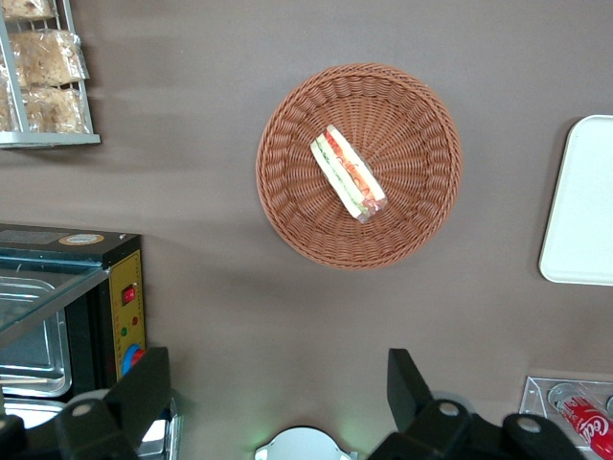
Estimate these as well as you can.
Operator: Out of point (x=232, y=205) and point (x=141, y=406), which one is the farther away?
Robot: Point (x=232, y=205)
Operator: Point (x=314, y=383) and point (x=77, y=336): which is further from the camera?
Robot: Point (x=314, y=383)
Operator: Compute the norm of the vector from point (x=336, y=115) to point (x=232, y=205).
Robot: About 219 millimeters
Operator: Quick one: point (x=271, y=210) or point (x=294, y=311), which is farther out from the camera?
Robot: Point (x=294, y=311)
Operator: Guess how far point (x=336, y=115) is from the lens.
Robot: About 554 millimeters
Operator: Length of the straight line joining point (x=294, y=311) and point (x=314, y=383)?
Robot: About 150 millimeters
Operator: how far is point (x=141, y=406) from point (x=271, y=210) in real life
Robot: About 442 millimeters
